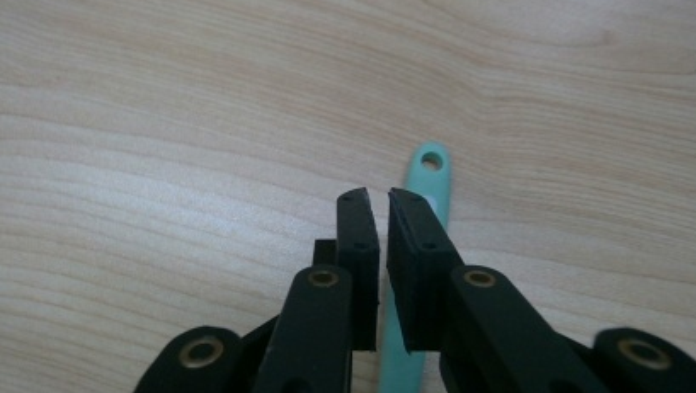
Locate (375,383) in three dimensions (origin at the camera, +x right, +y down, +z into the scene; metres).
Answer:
(0.009, 0.062, 0.122)

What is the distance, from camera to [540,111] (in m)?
0.153

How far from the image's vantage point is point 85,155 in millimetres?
144

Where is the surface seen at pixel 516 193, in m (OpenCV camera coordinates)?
(0.065, -0.001, 0.143)

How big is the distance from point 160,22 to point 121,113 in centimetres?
4.6

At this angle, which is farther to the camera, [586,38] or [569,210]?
[586,38]

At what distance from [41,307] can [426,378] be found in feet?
0.431

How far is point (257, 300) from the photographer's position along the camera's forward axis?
129 mm

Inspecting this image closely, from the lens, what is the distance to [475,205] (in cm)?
14.1

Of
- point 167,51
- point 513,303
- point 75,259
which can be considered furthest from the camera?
point 167,51

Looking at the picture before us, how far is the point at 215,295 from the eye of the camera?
129 mm

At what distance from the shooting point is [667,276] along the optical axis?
0.134 m

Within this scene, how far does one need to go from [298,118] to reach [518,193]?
91 mm

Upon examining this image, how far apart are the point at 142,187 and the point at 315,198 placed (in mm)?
67

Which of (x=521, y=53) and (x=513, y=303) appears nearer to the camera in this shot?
(x=513, y=303)

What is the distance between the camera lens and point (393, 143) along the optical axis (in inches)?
5.81

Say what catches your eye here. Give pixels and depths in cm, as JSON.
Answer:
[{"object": "handle", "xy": [427, 184], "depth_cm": 13.8}]

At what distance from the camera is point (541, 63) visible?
16.0 cm
